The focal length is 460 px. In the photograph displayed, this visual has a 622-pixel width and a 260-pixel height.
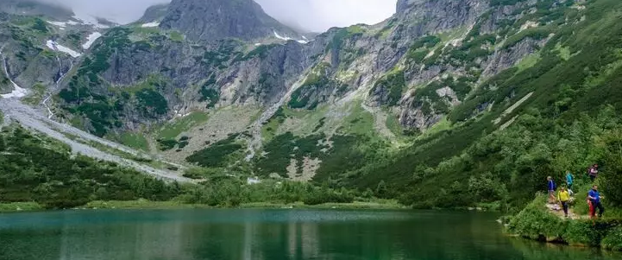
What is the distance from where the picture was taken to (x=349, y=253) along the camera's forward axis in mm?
39531

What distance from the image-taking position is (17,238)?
2037 inches

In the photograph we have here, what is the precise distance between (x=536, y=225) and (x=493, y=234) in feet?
34.8

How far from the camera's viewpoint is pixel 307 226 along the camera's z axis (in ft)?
235

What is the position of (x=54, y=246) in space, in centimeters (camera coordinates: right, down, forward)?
(-2478, 1119, 4500)

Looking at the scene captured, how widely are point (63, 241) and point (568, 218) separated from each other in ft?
159

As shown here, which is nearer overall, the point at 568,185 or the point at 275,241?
the point at 568,185

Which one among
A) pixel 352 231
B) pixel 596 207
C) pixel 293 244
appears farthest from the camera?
pixel 352 231

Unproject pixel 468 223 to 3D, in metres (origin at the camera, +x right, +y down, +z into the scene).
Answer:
(24.28, 14.22, 70.80)

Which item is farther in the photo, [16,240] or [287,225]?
[287,225]

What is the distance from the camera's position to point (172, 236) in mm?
56037

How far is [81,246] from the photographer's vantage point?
44943mm

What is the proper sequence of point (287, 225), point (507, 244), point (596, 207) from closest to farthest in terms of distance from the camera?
1. point (596, 207)
2. point (507, 244)
3. point (287, 225)

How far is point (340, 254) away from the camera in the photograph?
39.2 metres

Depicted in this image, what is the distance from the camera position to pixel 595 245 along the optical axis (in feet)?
108

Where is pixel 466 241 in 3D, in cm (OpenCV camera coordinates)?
(1510, 1075, 4485)

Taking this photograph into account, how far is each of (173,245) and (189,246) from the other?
1.87 meters

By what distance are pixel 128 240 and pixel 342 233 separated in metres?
25.3

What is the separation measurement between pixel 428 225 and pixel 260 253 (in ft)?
114

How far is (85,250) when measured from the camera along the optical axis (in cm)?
4238

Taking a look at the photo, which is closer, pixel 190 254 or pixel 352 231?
pixel 190 254

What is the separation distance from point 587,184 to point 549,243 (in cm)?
670

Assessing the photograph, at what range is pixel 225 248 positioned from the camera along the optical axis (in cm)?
4426
